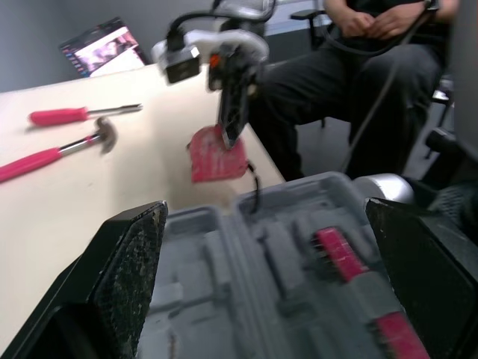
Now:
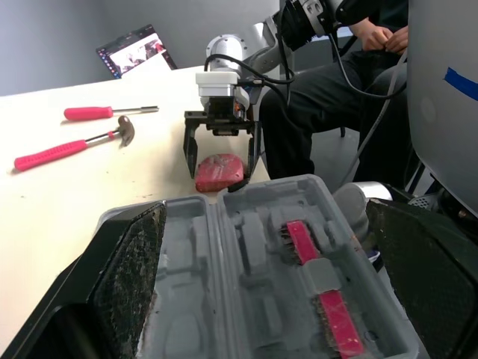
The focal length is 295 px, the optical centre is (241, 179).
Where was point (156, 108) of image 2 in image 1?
[139, 107]
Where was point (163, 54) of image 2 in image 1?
[134, 48]
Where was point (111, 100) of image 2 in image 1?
[84, 101]
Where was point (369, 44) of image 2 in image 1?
[350, 30]
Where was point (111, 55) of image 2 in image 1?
[77, 52]
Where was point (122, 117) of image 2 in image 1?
[101, 119]
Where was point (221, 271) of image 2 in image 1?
[251, 299]
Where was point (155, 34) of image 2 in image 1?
[125, 28]
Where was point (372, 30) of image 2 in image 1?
[352, 16]
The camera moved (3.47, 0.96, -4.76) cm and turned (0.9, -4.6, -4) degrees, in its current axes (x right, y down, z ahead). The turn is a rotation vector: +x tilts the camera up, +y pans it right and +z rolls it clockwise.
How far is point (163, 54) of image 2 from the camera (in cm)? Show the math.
Match in image 1: (134, 48)
Lens distortion: small
Corrected for the turn = (134, 48) rotated by (-0.9, 4.6, 4) degrees = (170, 50)
Shift in x = 170 - 163 = 7 px, too small to triangulate
Depth ≈ 106.0 cm
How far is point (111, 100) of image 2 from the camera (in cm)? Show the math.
Match in image 1: (84, 101)
Lens distortion: small
Corrected for the turn = (84, 101) rotated by (-0.9, 4.6, 4) degrees = (119, 99)
Shift in x = 119 - 111 = 8 px, too small to triangulate
Depth ≈ 58.6 cm
